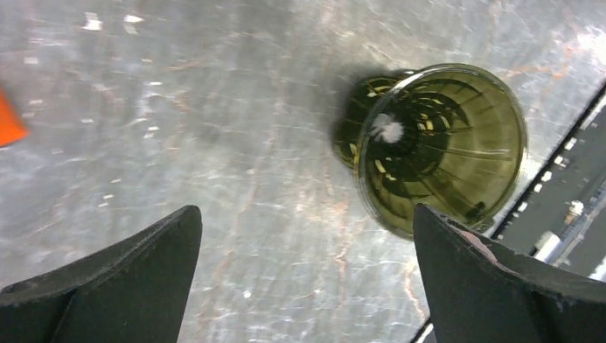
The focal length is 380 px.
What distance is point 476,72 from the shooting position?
0.20 meters

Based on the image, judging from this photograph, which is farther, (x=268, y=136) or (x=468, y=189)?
(x=268, y=136)

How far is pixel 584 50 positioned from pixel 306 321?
0.32 m

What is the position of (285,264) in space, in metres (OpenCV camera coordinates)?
(-0.014, 0.076, 0.312)

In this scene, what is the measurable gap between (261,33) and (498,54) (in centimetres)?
18.2

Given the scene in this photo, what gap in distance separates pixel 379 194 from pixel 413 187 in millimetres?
36

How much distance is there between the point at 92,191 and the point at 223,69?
5.05 inches

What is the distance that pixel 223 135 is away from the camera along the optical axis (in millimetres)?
275

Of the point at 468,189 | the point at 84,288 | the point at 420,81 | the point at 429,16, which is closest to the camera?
the point at 84,288

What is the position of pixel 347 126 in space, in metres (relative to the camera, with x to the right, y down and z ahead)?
(0.034, -0.034, 0.286)

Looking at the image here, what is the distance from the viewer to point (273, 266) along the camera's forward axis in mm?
310

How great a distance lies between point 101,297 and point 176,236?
0.04 meters

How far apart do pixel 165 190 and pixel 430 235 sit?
21.1 cm

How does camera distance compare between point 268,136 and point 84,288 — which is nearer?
point 84,288

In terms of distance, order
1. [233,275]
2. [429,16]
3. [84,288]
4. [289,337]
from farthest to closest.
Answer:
[289,337]
[233,275]
[429,16]
[84,288]

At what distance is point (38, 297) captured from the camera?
64 mm

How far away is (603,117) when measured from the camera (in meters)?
0.32

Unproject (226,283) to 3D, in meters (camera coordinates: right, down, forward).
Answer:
(-0.062, 0.091, 0.309)

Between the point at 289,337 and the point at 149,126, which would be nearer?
the point at 149,126

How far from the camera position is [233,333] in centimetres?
32.4

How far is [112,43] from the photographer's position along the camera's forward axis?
0.25 meters

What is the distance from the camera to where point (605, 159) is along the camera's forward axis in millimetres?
327

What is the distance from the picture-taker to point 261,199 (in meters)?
0.29
